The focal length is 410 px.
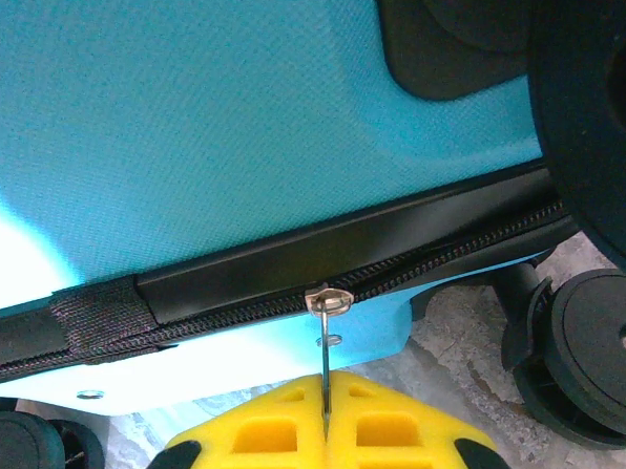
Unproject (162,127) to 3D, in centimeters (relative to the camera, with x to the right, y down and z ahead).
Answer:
(-2.6, -1.8, 7.0)

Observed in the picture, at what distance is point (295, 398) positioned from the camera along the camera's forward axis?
81 millimetres

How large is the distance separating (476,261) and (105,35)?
9.5 cm

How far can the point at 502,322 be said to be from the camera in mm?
189

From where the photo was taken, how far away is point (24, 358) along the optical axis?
113 mm

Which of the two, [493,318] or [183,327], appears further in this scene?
[493,318]

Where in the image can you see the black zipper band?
[248, 273]

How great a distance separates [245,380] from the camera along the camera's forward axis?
17.2 cm

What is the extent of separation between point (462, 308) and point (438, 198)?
0.415 ft

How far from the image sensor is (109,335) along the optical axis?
0.103 metres

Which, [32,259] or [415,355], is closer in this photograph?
[32,259]

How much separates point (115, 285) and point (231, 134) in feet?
0.162

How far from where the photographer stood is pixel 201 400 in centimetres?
20.6

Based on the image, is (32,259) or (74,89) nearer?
(74,89)

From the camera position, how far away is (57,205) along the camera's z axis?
0.081 m

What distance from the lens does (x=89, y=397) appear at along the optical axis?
0.510ft

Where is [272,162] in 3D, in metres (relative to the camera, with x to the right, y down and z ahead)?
(-0.008, -0.014, 0.079)

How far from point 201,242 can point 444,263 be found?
59mm
